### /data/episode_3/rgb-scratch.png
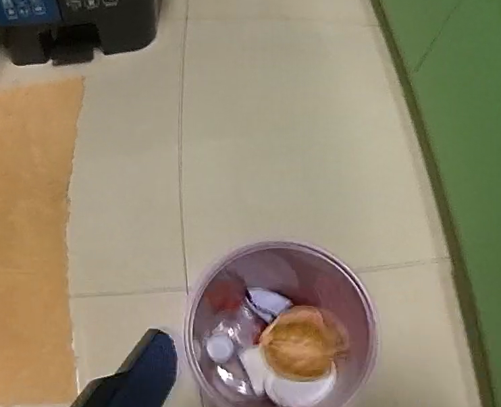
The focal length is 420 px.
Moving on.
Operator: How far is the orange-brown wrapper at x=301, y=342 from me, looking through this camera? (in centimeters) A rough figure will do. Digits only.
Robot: 52
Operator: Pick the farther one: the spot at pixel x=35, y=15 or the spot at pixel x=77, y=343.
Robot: spot at pixel x=35, y=15
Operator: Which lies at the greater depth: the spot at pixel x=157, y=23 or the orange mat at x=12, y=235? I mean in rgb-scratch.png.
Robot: spot at pixel x=157, y=23
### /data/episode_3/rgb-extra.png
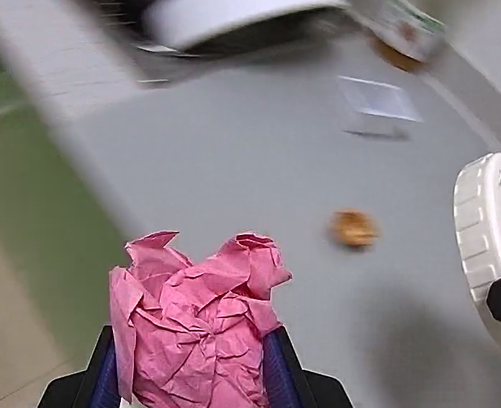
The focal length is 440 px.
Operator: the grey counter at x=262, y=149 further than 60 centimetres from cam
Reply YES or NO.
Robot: NO
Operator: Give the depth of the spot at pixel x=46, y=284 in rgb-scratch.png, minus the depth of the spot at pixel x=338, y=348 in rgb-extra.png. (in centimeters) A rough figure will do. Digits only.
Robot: 31
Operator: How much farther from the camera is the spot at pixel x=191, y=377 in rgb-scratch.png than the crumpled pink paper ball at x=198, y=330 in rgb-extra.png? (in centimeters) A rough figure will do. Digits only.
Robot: 47
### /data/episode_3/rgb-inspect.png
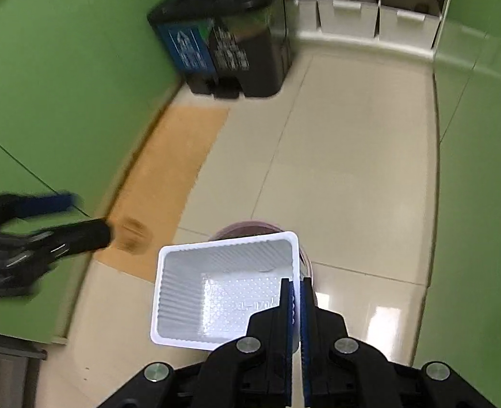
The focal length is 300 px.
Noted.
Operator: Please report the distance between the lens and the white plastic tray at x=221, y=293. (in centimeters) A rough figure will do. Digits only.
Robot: 16
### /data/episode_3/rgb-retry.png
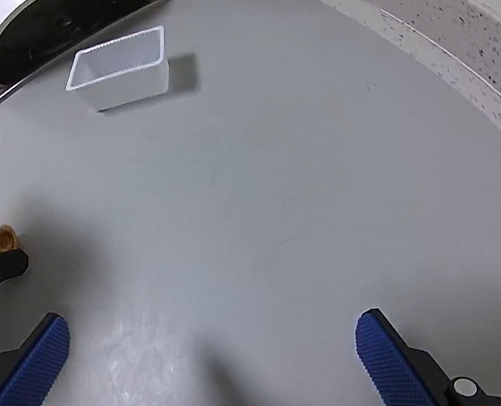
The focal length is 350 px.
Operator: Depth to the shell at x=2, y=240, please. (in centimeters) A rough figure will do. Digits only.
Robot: 19
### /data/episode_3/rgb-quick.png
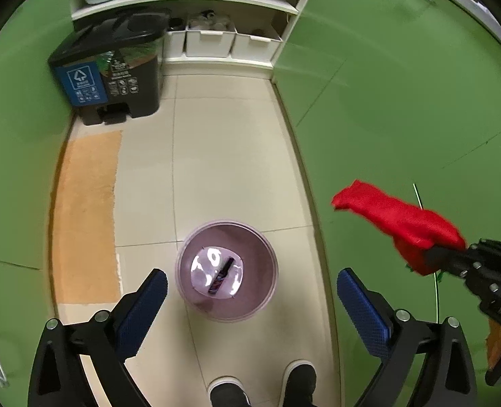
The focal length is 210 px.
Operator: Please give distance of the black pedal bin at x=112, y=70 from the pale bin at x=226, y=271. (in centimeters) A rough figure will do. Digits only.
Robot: 70
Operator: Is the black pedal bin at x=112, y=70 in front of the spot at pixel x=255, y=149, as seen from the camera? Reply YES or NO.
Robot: YES
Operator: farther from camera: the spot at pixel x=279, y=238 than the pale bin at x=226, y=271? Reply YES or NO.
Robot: YES
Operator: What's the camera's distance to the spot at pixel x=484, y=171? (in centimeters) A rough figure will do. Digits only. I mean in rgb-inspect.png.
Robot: 35
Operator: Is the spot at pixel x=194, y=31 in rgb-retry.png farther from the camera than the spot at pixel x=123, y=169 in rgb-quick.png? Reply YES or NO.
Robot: NO
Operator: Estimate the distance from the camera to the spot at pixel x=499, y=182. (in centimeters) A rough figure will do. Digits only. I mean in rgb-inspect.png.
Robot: 29
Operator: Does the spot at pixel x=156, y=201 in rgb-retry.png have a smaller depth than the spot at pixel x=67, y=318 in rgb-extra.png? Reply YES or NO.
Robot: YES
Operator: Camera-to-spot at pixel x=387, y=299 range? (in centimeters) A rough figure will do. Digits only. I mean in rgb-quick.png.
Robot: 38
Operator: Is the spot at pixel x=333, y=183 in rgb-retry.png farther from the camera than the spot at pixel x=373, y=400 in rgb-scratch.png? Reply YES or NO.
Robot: NO
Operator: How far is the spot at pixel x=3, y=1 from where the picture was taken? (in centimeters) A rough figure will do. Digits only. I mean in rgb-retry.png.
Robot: 22
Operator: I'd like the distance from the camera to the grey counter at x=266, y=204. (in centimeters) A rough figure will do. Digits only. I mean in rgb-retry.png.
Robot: 20
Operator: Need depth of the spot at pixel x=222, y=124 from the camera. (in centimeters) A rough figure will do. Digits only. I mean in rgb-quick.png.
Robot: 76
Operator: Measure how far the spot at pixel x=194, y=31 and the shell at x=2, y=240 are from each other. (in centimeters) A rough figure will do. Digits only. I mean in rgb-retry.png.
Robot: 25
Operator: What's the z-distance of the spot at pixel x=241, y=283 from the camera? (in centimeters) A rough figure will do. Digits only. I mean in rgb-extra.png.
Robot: 12
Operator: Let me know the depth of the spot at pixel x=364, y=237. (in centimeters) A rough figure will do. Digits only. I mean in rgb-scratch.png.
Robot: 69
